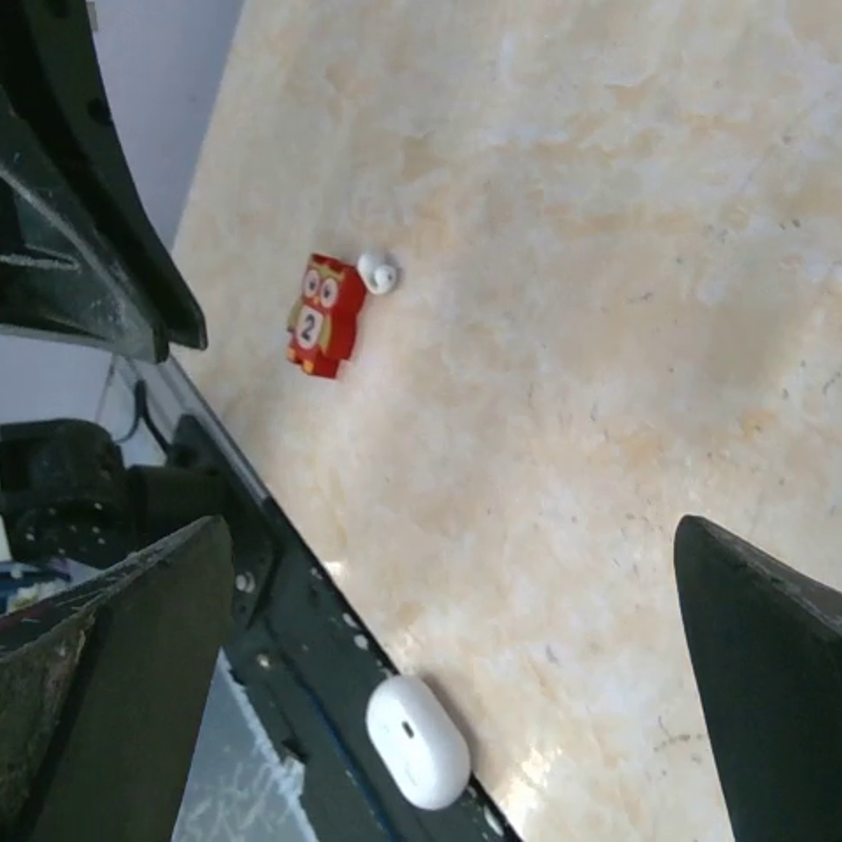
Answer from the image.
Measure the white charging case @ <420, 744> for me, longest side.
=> 0.065 metres.
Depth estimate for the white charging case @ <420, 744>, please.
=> I'd say 0.352 metres.
